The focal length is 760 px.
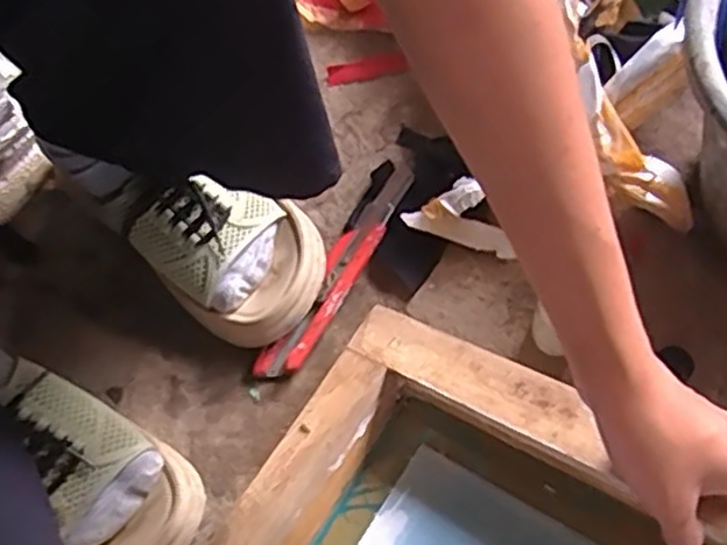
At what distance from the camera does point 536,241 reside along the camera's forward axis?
301 millimetres

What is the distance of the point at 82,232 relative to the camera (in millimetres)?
594

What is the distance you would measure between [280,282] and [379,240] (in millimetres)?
84

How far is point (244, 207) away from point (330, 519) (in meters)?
0.212

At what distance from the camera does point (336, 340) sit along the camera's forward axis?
53.0 cm

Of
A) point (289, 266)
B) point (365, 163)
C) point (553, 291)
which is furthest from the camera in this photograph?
point (365, 163)

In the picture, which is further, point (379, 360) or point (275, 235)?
point (275, 235)

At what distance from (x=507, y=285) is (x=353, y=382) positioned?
13.8 cm

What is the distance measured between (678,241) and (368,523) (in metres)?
0.280

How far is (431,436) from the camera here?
47.5 centimetres

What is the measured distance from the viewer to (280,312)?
0.507 m

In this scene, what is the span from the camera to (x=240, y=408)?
517 millimetres

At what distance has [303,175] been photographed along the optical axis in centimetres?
41.5

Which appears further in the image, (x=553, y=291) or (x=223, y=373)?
(x=223, y=373)

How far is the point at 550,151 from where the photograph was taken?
10.77 inches

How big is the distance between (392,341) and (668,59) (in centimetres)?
28.0

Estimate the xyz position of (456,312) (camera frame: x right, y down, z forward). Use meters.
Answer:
(0.066, 0.028, 0.532)

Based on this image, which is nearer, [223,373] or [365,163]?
[223,373]

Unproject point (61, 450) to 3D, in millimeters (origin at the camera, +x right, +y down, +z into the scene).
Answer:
(-174, 103, 448)

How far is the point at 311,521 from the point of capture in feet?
1.483

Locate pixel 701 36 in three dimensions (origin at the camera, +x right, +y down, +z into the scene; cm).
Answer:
(19.1, -13.3, 41.7)

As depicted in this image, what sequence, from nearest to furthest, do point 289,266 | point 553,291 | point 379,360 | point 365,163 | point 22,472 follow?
point 553,291 → point 22,472 → point 379,360 → point 289,266 → point 365,163

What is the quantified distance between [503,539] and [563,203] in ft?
0.726
